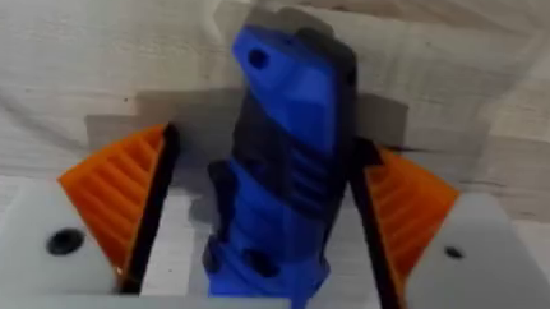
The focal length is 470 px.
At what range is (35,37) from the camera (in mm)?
167

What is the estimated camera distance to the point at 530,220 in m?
0.239

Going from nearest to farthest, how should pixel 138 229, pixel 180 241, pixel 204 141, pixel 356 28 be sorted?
1. pixel 138 229
2. pixel 356 28
3. pixel 204 141
4. pixel 180 241

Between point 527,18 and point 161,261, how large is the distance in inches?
7.62

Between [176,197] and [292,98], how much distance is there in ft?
0.282

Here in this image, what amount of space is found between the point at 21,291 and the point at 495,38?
0.186 m

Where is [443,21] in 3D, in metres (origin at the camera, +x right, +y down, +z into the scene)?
(0.064, -0.051, 0.178)

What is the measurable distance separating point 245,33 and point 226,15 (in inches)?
0.40

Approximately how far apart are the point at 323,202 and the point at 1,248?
10.9 centimetres

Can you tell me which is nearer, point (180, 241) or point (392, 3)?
point (392, 3)

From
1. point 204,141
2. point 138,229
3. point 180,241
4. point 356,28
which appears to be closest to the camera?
point 138,229

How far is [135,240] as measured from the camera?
0.499 ft

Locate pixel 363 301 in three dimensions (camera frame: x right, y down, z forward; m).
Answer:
(0.047, 0.080, 0.262)

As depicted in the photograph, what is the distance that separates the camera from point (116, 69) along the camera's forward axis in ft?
0.580

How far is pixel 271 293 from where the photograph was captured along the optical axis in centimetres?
21.1

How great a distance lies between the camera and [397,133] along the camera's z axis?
205mm

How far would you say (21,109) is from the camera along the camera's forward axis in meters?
0.182

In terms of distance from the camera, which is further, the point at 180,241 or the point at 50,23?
the point at 180,241

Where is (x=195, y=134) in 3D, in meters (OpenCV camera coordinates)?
(-0.033, -0.008, 0.196)

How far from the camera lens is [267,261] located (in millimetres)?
190

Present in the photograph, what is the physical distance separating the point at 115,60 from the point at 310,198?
3.57 inches

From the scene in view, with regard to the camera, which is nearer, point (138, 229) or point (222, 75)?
point (138, 229)

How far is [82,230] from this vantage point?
15.1 centimetres
